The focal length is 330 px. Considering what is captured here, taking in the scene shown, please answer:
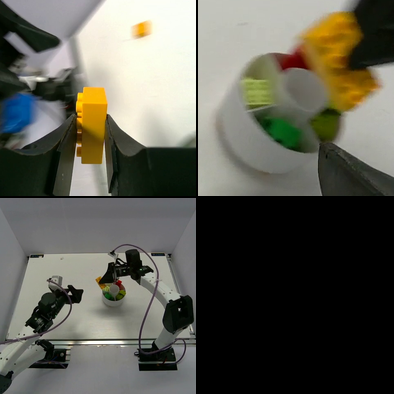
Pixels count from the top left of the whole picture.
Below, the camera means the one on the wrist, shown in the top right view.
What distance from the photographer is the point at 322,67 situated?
244mm

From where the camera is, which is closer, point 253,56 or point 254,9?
point 253,56

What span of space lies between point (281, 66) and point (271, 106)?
0.248 ft

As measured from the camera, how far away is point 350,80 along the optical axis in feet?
0.81

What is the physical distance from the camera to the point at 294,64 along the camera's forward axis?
45.1cm

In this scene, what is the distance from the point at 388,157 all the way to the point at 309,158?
9.85 inches

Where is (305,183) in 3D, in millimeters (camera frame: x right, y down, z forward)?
(13, 122, 476)

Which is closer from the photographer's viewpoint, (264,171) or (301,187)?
(264,171)

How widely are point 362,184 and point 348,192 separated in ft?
0.04

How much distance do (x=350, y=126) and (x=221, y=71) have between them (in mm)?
240

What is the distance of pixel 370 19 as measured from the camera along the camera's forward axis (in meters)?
0.23

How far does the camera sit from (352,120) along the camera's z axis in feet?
1.96

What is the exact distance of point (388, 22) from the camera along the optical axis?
0.755 ft

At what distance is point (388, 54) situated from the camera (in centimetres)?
23.8

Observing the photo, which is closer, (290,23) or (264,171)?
(264,171)

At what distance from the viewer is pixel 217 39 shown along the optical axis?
52.2 cm

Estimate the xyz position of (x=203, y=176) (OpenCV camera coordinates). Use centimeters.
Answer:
(-11.4, 9.8, 39.7)

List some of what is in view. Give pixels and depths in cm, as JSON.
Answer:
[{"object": "yellow brick", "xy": [334, 40], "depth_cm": 23.7}, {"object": "dish", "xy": [247, 133], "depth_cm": 39.8}]
